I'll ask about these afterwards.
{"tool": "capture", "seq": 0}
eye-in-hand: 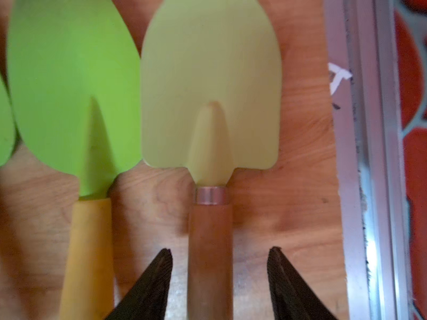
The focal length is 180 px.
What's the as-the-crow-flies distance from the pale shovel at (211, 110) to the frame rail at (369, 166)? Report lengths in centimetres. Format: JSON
{"result_cm": 13.4}
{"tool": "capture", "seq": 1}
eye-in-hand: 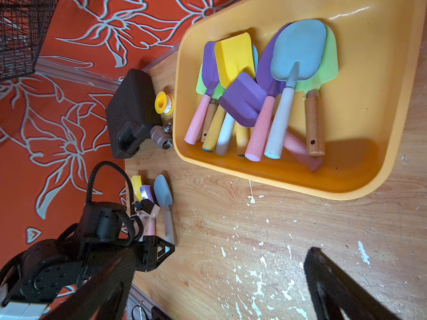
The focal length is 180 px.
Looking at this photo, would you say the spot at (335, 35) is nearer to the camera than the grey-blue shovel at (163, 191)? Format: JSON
{"result": true}
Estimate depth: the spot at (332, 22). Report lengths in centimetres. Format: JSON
{"result_cm": 24.8}
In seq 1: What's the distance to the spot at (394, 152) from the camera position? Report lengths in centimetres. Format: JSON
{"result_cm": 16.6}
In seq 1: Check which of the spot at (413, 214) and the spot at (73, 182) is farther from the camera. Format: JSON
{"result": "spot at (73, 182)"}
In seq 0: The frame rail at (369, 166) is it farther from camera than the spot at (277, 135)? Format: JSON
{"result": true}
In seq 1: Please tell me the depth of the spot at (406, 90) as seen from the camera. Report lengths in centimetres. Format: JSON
{"result_cm": 15.8}
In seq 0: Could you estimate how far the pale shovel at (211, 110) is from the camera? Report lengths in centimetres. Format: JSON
{"result_cm": 9.7}
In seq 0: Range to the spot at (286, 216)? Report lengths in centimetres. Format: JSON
{"result_cm": 10.4}
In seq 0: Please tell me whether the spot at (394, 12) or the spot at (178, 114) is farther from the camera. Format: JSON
{"result": "spot at (394, 12)"}
